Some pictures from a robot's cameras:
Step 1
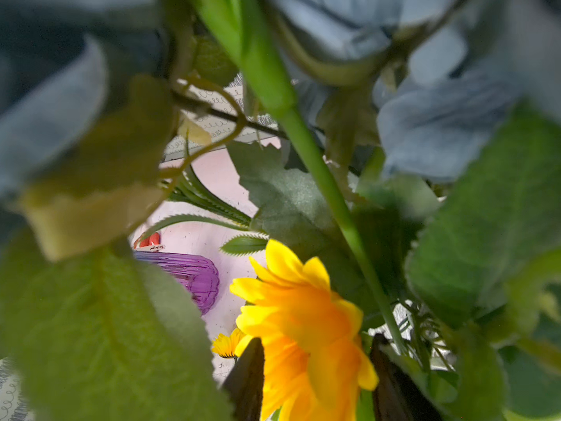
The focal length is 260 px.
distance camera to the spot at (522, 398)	80mm
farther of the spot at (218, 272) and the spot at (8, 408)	The spot at (8, 408)
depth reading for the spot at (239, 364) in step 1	83mm
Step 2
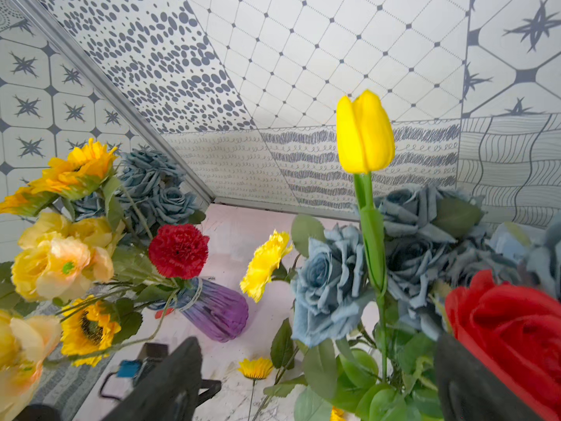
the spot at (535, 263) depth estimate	125mm
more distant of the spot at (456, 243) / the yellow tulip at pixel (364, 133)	The spot at (456, 243)
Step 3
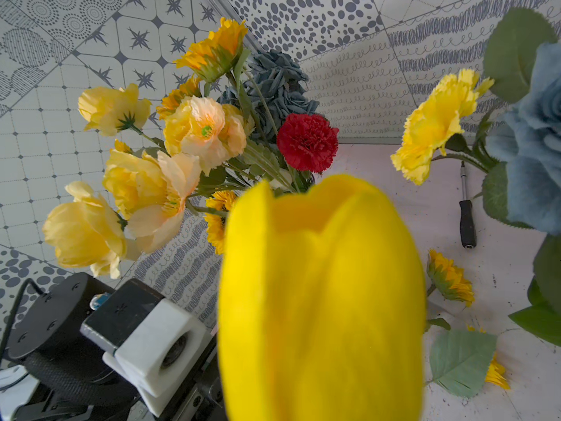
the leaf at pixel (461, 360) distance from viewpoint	317mm
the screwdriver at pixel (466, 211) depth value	427mm
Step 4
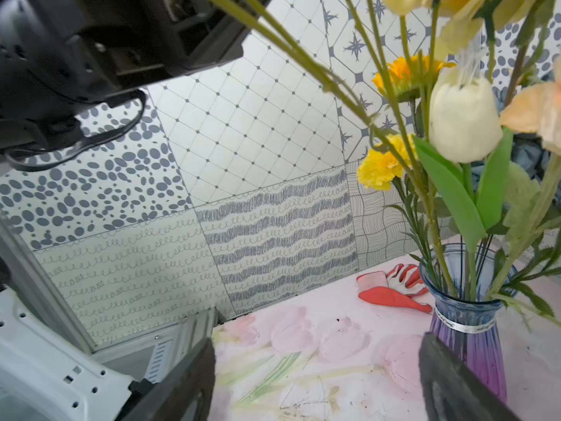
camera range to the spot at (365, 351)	473mm
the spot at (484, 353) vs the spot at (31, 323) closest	The spot at (484, 353)
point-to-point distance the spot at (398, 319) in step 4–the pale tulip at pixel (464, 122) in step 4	466mm
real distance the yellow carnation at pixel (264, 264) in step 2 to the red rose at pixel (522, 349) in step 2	206mm
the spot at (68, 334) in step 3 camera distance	197mm
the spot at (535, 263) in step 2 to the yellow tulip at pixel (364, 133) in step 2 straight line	113mm
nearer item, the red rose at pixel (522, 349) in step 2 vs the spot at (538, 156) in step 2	The red rose at pixel (522, 349) in step 2
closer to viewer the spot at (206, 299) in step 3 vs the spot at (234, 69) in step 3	The spot at (234, 69) in step 3
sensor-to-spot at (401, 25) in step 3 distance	439mm
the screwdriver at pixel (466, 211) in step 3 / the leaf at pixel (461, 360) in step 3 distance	232mm
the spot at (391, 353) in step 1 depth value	80mm
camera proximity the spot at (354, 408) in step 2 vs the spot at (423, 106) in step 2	The spot at (354, 408) in step 2
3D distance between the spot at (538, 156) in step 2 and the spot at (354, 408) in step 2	431mm
